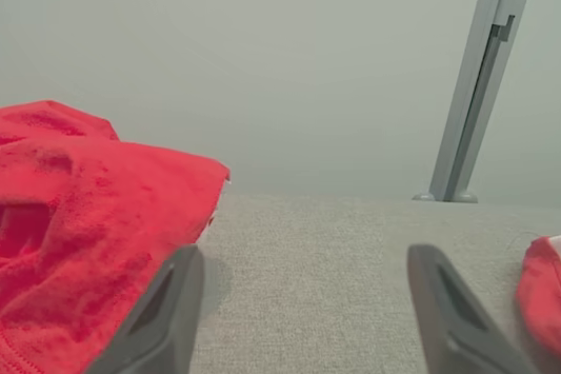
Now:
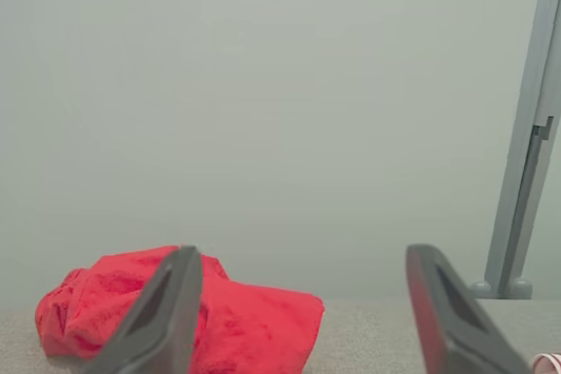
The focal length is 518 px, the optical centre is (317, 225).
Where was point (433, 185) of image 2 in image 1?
[381, 84]
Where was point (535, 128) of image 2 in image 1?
[494, 27]
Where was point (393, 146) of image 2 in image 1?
[340, 36]
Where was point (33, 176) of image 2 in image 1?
out of view
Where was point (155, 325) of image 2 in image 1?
on the gripper
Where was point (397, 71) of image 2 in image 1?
out of view
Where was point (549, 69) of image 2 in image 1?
out of view
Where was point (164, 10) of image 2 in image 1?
out of view
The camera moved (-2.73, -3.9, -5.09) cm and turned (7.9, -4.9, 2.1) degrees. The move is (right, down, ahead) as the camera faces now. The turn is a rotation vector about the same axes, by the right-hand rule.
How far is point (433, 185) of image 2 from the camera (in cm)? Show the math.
Match in image 1: (381, 84)
Lens distortion: small
Without the rotation = (381, 84) rotated by (-7.9, 4.9, -2.1) degrees = (420, 154)
Disparity in y = 154 - 185 = -31 px
Pixels from centre = 154 - 225 = -71 px
Depth = (focal length × move down - pixels from centre × move ahead) / disparity = (518 × (-3.9) - (-71) × (-5.09)) / (-31) = (-2020.2 - 361.39) / (-31) = -2381.59 / (-31) = 76.8 cm
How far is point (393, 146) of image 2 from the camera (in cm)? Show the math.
Match in image 1: (340, 36)
Lens distortion: small
Without the rotation = (340, 36) rotated by (-7.9, 4.9, -2.1) degrees = (377, 111)
Disparity in y = 111 - 146 = -35 px
Pixels from centre = 111 - 225 = -114 px
Depth = (focal length × move down - pixels from centre × move ahead) / disparity = (518 × (-3.9) - (-114) × (-5.09)) / (-35) = (-2020.2 - 580.26) / (-35) = -2600.46 / (-35) = 74.3 cm
